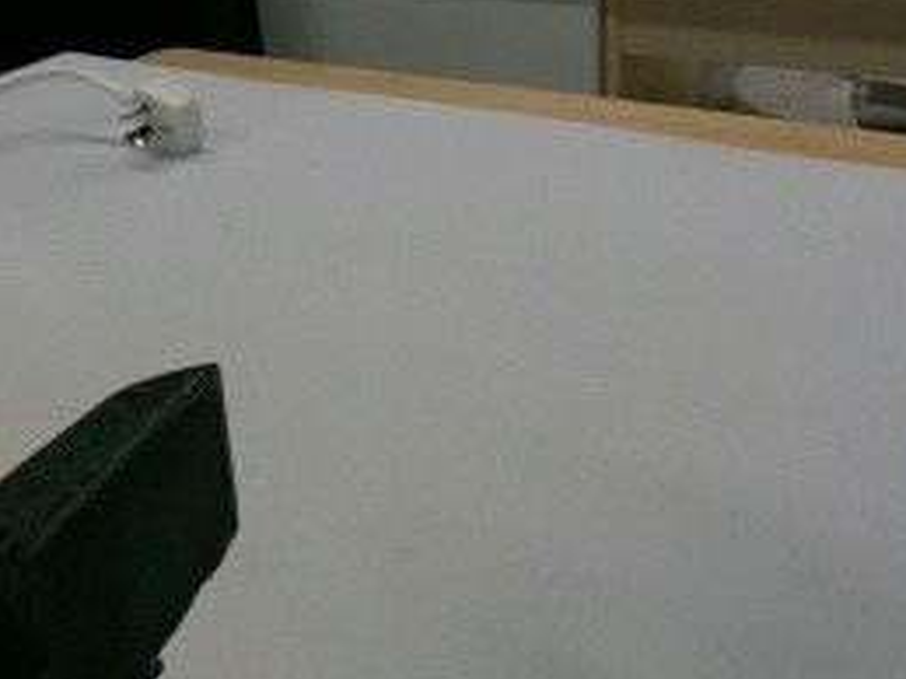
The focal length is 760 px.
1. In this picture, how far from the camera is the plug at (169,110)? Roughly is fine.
Approx. 16 in
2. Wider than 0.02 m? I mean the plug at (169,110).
Yes
